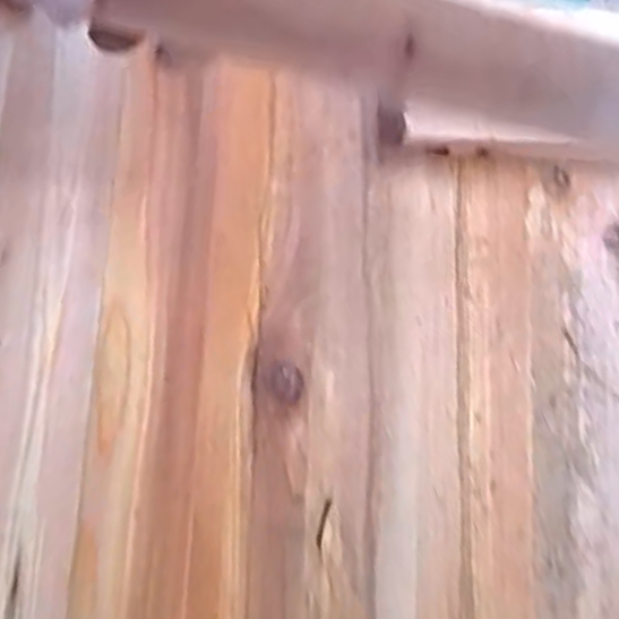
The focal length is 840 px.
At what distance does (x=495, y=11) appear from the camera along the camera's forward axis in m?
0.354

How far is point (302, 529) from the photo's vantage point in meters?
0.467

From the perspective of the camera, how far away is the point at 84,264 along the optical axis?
1.619 ft

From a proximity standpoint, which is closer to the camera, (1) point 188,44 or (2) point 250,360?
(1) point 188,44

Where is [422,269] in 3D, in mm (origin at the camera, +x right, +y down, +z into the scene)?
(66, -23, 487)

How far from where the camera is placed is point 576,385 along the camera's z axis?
476mm

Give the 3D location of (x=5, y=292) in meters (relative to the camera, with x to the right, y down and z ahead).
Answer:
(-0.177, -0.010, 0.491)

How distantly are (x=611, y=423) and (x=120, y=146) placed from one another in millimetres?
328

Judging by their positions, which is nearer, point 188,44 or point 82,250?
point 188,44

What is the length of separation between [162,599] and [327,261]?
0.205 metres

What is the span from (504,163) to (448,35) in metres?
0.150

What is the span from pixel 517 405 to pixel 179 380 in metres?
0.192

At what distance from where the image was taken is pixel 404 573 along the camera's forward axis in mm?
460

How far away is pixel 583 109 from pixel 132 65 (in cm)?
27.5

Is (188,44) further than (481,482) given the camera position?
No

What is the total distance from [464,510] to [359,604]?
0.076 meters

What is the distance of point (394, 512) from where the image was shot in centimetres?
46.6

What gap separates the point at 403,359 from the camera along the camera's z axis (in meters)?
0.479

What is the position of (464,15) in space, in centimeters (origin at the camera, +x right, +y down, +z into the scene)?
(6.7, -12.7, 35.5)

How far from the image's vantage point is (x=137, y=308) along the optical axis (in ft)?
1.600

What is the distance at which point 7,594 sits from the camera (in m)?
0.463
